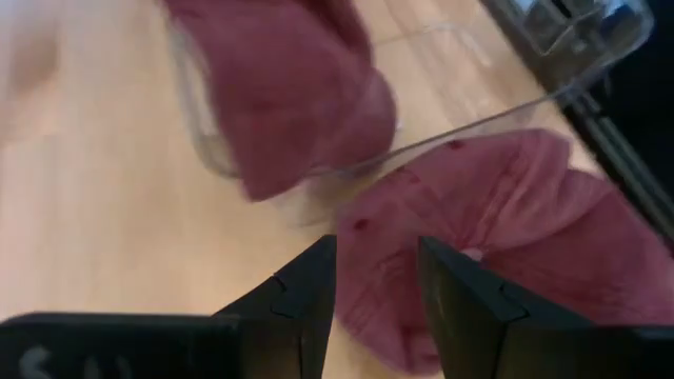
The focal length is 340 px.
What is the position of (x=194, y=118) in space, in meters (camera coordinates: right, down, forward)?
(-0.131, -0.067, 0.305)

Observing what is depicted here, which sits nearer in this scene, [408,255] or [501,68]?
[408,255]

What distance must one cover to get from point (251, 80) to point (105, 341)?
0.383 feet

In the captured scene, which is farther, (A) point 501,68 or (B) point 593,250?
(A) point 501,68

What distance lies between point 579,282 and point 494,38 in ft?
0.813

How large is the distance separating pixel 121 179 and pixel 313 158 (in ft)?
0.686

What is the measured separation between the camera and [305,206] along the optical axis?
0.267m

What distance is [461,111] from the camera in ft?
0.985

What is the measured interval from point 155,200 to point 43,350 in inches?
10.52

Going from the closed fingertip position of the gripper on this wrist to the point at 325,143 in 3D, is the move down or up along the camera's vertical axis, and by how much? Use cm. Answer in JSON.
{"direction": "up", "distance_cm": 4.3}

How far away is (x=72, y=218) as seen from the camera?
269 mm

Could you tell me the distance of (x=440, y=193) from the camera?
195 mm

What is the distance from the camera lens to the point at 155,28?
35.2 centimetres

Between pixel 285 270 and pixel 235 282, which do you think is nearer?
pixel 285 270

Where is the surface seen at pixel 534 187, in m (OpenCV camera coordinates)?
(0.114, -0.003, 0.199)

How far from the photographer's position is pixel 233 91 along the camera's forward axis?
131 millimetres

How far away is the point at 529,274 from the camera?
202mm

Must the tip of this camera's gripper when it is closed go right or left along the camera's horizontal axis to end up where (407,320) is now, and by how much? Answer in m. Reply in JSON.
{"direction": "right", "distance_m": 0.027}

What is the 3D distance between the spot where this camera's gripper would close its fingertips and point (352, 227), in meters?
0.085

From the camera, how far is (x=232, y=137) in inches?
5.41

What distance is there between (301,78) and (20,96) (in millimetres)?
339

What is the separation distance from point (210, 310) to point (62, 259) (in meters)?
0.125

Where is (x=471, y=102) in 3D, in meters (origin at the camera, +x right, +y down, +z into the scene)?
(0.117, -0.081, 0.304)

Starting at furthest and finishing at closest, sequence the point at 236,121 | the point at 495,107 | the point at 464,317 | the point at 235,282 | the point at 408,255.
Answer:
the point at 495,107
the point at 235,282
the point at 408,255
the point at 236,121
the point at 464,317

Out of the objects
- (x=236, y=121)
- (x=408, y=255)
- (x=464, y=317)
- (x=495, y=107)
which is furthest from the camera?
(x=495, y=107)

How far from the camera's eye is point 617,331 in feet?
0.122

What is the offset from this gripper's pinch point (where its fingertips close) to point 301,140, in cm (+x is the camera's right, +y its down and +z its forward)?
(-2.7, -4.3, 4.3)
